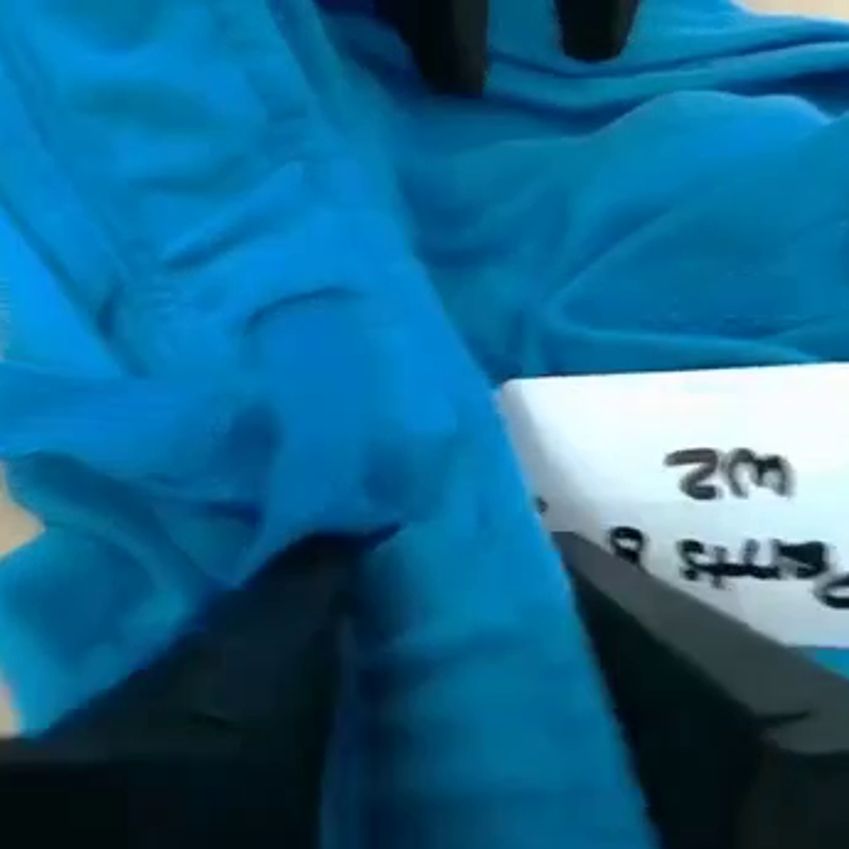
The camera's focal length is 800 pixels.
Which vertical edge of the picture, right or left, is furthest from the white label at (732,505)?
left
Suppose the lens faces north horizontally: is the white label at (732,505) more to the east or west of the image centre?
east
